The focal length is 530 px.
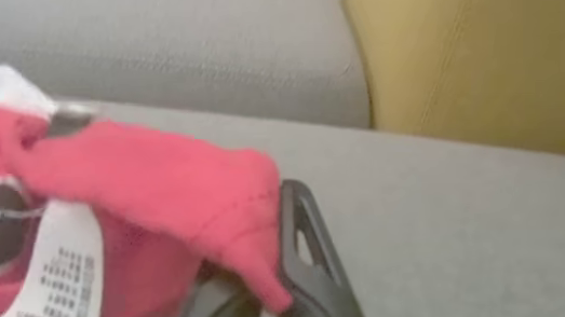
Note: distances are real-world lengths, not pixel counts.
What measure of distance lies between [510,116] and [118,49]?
0.39m

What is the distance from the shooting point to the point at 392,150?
1.264 ft

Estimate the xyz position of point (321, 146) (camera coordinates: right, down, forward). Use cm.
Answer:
(2.7, -0.9, 37.2)

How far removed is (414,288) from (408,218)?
0.06m

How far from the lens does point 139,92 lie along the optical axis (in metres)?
0.53

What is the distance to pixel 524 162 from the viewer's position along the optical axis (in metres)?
0.41

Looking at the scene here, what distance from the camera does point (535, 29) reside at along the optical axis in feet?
1.49

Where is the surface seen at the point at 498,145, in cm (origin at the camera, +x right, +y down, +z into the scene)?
(20.6, -1.3, 51.5)

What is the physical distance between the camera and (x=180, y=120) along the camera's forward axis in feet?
1.25

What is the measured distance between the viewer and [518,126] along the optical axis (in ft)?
1.65

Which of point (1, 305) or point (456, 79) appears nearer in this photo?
point (1, 305)

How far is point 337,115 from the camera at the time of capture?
0.58 meters

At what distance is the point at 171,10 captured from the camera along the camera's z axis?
57.8cm

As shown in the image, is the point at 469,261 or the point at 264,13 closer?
the point at 469,261

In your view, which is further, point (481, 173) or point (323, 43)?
point (323, 43)

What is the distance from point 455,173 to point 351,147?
7.2 cm

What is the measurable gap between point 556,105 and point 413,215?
0.26 meters
